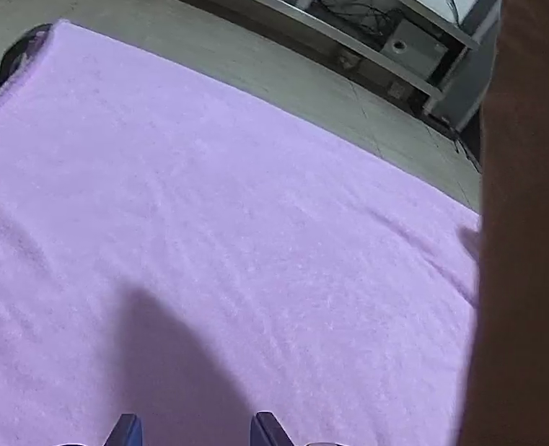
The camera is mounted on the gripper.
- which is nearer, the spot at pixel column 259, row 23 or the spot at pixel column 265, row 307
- The spot at pixel column 265, row 307.
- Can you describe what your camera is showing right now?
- A large pinkish-purple cloth surface fills most of the view, with a shadow falling across its lower part and two dark gripper tips at the bottom edge. Beyond it is a pale tiled floor with a metal frame or rack holding some equipment and cables at the top right. A dark brown shape blocks the right side of the view.
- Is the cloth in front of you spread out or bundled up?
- It is spread out, with a few wrinkles.
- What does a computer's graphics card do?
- It processes and produces the images that are shown on a display.
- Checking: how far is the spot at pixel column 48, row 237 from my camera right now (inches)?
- About 12.0 inches.
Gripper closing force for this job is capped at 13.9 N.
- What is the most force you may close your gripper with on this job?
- 13.9 N
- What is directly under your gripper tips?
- A pinkish-purple cloth
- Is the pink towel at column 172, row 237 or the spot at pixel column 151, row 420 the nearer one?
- The spot at pixel column 151, row 420.
